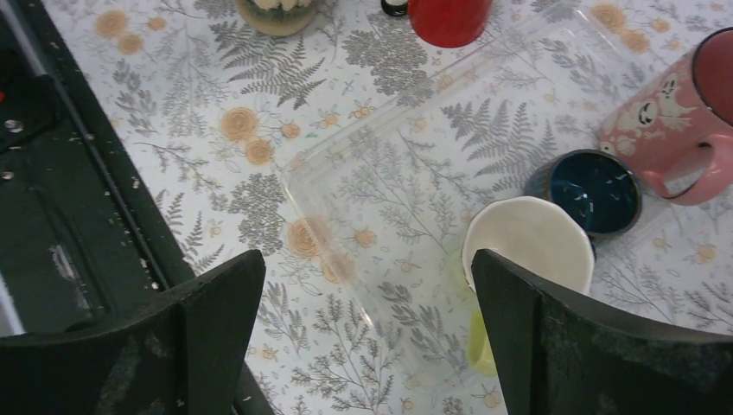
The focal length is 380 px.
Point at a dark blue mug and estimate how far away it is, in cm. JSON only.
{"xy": [583, 181], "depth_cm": 34.2}
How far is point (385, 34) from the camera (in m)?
0.422
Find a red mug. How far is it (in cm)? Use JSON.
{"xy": [449, 21], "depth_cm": 38.0}
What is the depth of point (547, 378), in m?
0.089
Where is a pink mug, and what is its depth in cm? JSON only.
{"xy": [667, 131], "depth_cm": 28.8}
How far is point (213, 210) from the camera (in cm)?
37.2
